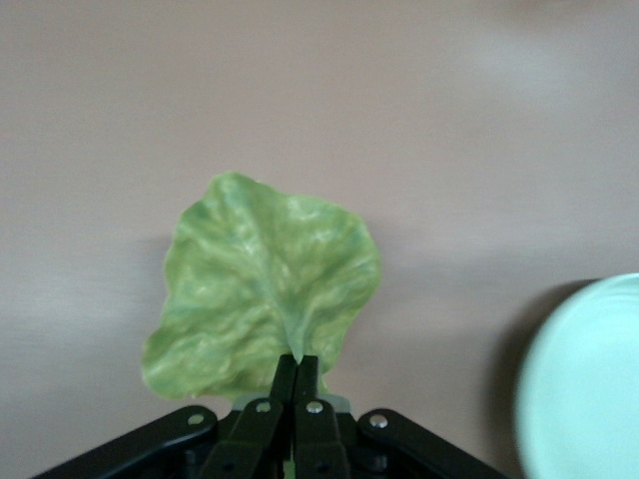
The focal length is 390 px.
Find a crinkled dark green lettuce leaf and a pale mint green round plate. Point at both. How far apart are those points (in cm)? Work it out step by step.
Crinkled dark green lettuce leaf: at (272, 271), depth ≈ 17.0 cm
Pale mint green round plate: at (577, 391), depth ≈ 26.2 cm
Gap across the image ≈ 21.6 cm
Depth gap = 26.2 - 17.0 = 9.2 cm
Distance = √(gap across the image² + depth gap²) = √(21.6² + 9.2²) = 23.5 cm
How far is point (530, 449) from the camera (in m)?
0.25
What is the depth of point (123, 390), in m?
0.24
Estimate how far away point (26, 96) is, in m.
0.26
